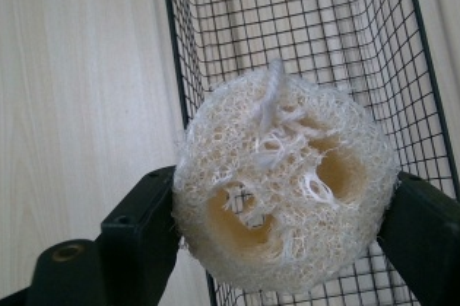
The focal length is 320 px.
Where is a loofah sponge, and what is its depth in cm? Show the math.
Position in the image: (288, 166)
Opposite edges: (232, 283), (328, 88)
Apparent size = √((328 - 232)² + (283 - 88)²) = 217 px
Real size ≈ 5.6 cm
Distance = focal length × real size / apparent size = 320 × 5.6 / 217 = 8.3 cm
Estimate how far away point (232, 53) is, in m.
0.271
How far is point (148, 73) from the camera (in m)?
0.276
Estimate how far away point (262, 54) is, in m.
0.269
